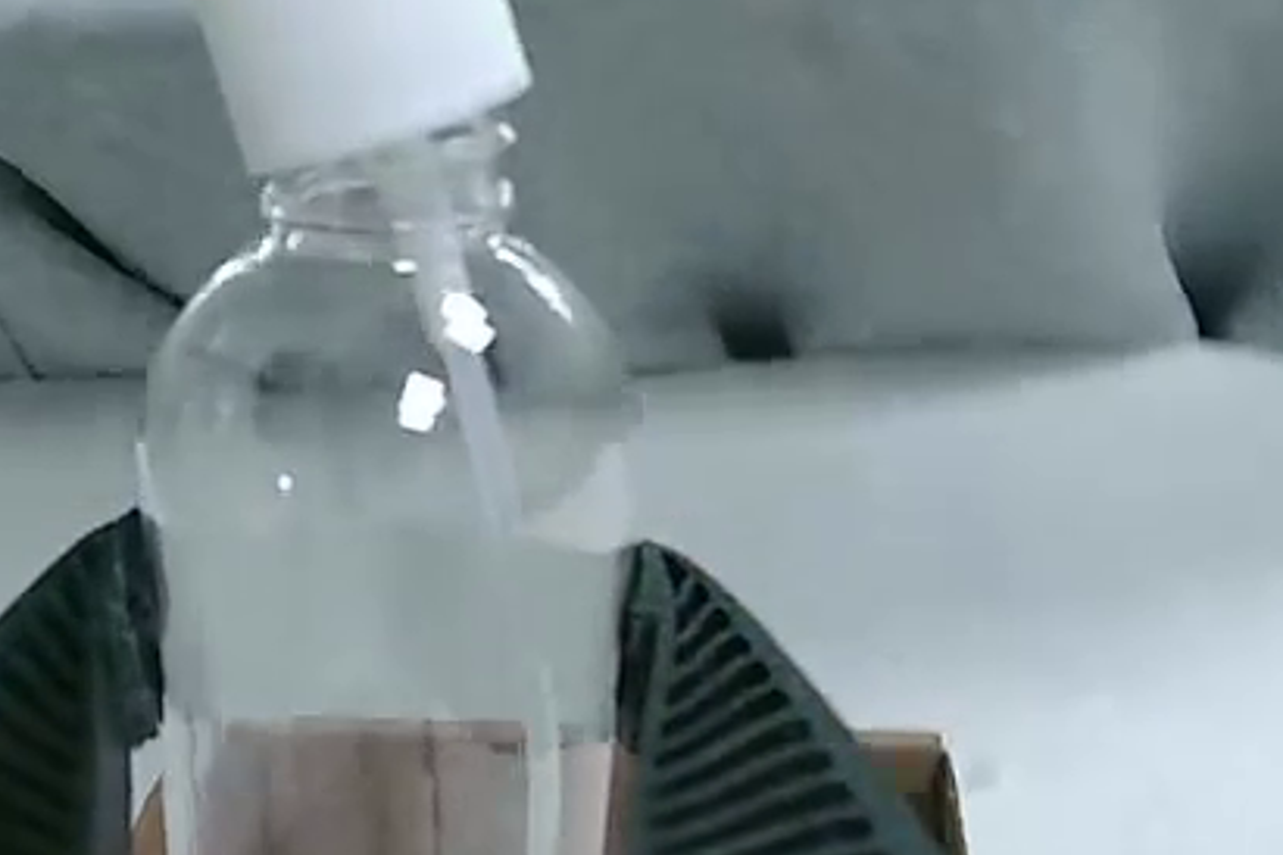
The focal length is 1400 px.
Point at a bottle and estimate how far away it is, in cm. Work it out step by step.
Position in the image: (391, 410)
Opposite edges: (167, 631), (613, 631)
Span in the image = 613 - 167 = 446 px
Actual span ≈ 4.0 cm
Distance from the camera = focal length × actual span / span in the image = 1400 × 4.0 / 446 = 12.6 cm
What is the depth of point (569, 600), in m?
0.125
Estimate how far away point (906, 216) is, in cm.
39.8
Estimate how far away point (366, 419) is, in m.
0.117
